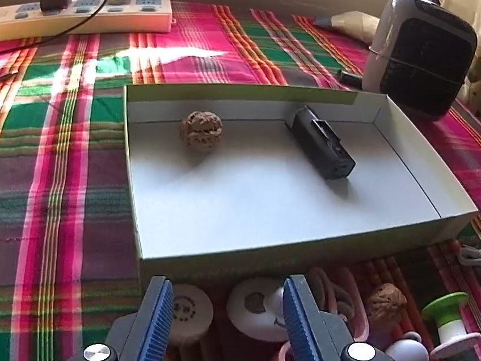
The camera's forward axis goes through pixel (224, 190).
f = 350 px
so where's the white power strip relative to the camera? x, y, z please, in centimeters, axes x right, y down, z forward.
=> -10.1, -22.1, 37.4
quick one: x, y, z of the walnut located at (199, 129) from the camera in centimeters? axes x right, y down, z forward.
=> -1.8, -4.6, 23.4
